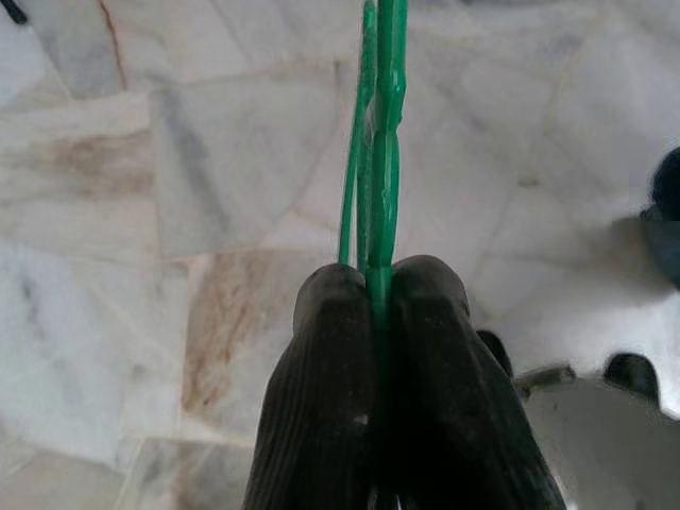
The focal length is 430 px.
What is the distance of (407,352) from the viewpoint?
0.216 feet

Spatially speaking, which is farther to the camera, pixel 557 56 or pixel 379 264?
pixel 557 56

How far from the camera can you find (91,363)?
0.698 metres

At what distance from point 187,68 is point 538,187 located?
658 mm

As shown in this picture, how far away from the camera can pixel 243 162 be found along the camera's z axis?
73.3 cm

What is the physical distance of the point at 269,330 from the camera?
2.255 feet

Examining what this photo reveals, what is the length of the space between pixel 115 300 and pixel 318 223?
0.363 metres

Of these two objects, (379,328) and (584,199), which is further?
(584,199)

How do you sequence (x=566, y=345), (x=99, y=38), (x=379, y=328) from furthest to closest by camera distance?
(x=99, y=38)
(x=566, y=345)
(x=379, y=328)

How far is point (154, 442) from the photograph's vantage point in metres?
0.679

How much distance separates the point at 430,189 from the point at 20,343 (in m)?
0.732

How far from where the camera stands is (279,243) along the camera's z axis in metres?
0.703

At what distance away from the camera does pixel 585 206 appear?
2.139 ft

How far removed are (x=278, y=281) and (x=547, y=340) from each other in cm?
42.0

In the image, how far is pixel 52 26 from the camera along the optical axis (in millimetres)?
857

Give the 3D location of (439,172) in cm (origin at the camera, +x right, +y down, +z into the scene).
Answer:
(16.0, -13.0, 68.7)

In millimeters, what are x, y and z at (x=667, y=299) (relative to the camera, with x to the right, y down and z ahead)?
(488, 68, 628)

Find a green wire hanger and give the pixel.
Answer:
(378, 137)
